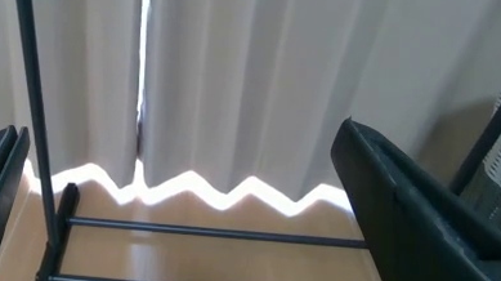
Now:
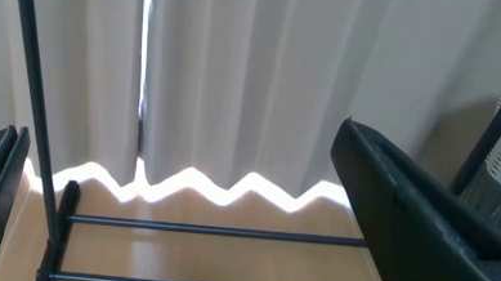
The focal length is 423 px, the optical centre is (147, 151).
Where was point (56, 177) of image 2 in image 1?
[54, 178]
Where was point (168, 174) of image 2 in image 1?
[166, 177]
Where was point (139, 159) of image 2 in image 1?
[138, 161]
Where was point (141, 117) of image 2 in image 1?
[139, 120]
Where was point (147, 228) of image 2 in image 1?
[146, 231]
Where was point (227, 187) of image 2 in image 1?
[226, 191]
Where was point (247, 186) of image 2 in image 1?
[247, 190]
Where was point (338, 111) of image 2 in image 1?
[337, 113]
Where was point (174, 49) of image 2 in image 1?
[173, 51]
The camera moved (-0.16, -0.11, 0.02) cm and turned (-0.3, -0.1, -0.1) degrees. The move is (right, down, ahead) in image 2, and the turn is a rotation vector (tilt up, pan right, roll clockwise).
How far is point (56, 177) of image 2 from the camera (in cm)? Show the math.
Match in image 1: (54, 178)
Lens distortion: small
Corrected for the turn = (54, 178) rotated by (0.3, 0.1, 0.1) degrees = (55, 176)
Parallax in x = 55 − 56 = -1 px, too small to triangulate
Estimated depth ≈ 109.9 cm
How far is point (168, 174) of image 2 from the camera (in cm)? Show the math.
Match in image 1: (166, 177)
Lens distortion: small
Corrected for the turn = (166, 177) rotated by (0.3, 0.1, 0.1) degrees = (167, 175)
Parallax in x = 167 − 168 = -1 px, too small to triangulate
Estimated depth ≈ 108.5 cm
